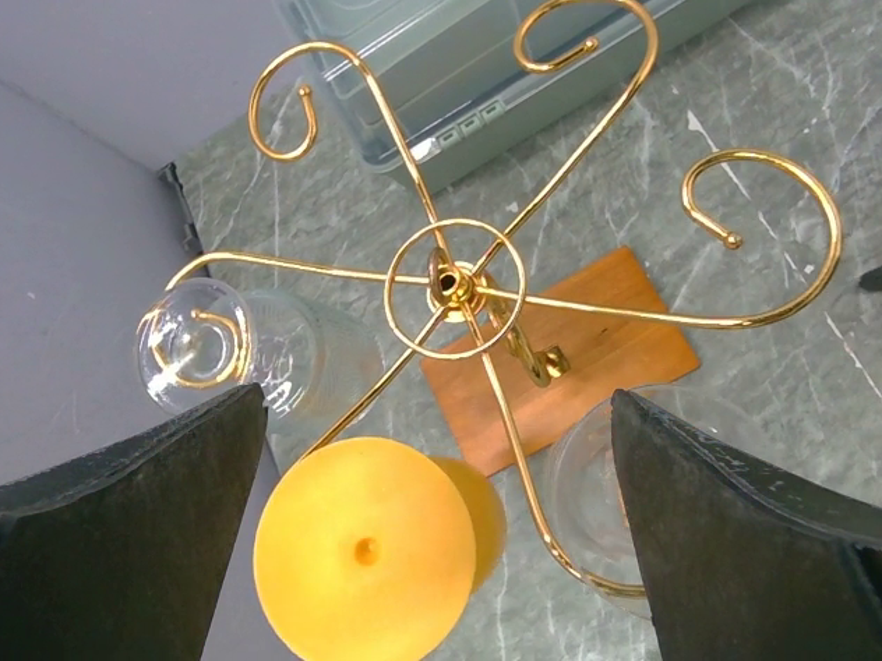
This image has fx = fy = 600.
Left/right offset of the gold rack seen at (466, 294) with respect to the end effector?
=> Right: 0.3 inches.
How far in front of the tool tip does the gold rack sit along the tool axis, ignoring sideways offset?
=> About 3.0 inches.
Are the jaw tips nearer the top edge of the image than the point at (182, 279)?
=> No.
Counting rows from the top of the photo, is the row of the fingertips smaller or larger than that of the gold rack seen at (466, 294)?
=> Larger.
